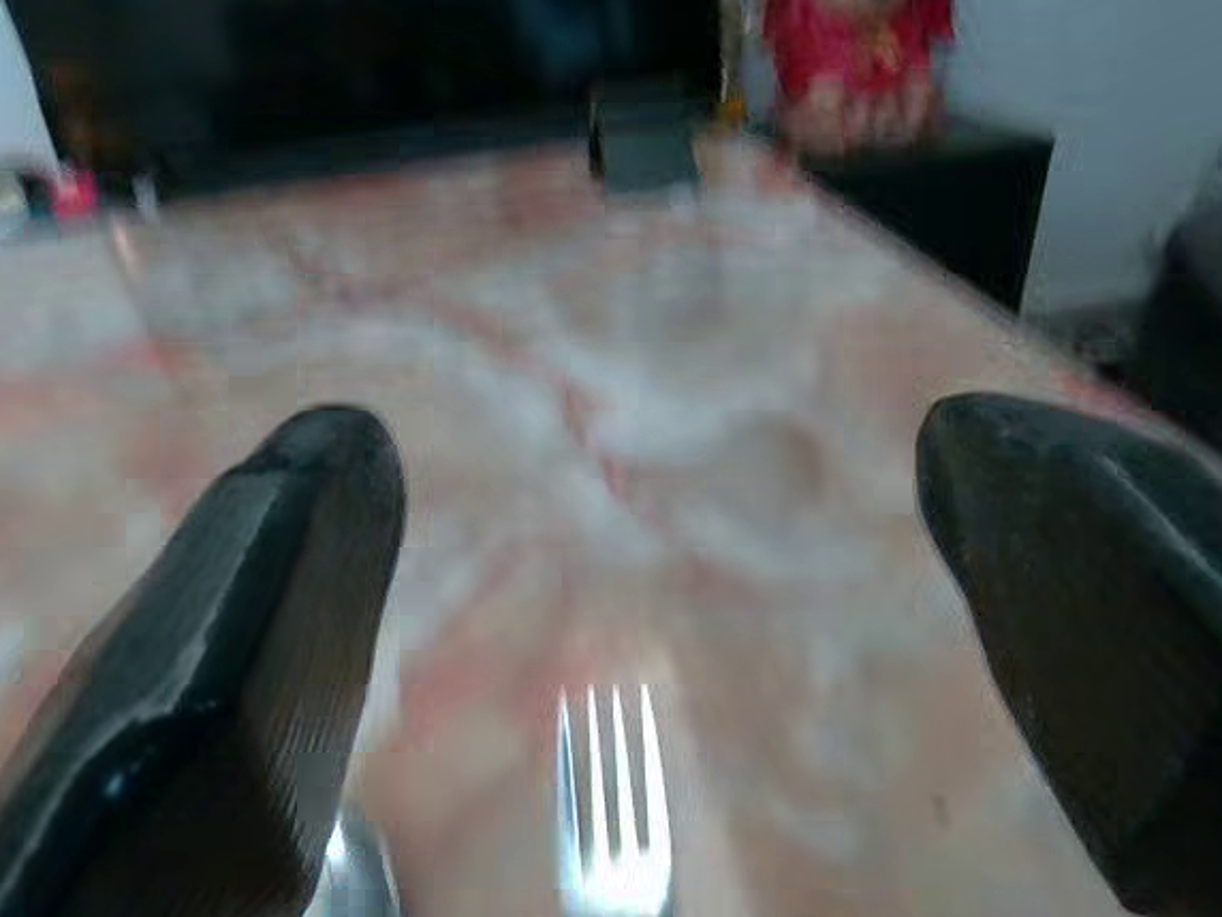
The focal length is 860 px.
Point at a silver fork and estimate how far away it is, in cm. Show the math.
Location: (616, 888)
Edge pixels: (559, 818), (668, 812)
Size in pixels = √((668 - 559)² + (818 - 812)²) = 109 px
Actual size ≈ 2.4 cm
Depth = focal length × actual size / size in pixels = 860 × 2.4 / 109 = 18.9 cm
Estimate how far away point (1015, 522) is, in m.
0.08
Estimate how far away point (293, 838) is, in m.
0.07
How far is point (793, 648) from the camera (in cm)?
23.2
